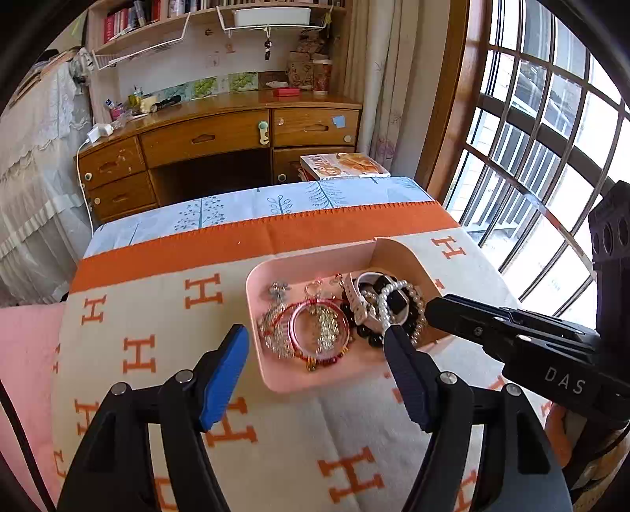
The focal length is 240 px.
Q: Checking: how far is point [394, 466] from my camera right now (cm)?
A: 14.6 cm
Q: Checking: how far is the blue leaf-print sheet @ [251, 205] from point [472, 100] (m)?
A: 0.761 m
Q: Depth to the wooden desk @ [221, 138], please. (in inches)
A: 28.8 in
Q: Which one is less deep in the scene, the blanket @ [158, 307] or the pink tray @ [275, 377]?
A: the pink tray
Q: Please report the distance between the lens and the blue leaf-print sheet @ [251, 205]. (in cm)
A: 37.4 cm
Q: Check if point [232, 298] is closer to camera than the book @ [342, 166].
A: yes
